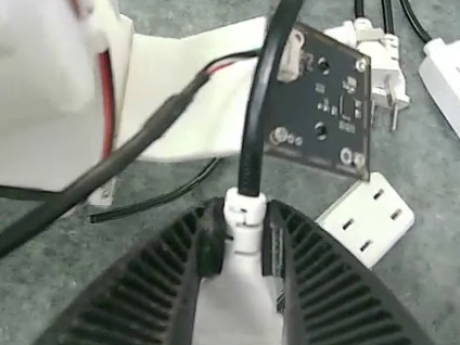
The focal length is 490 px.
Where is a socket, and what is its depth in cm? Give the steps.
Position in the image: (366, 218)
Edge pixels: (344, 193), (394, 243)
Span in pixels = sqrt((394 - 344)^2 + (243 - 193)^2) = 71 px
True span: about 3.4 cm
Depth = focal length * true span / span in pixels = 490 * 3.4 / 71 = 23.5 cm
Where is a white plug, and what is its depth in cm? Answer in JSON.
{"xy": [238, 302], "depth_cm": 12.4}
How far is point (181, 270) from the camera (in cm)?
10.2
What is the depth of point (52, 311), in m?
0.202
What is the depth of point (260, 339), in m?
0.128
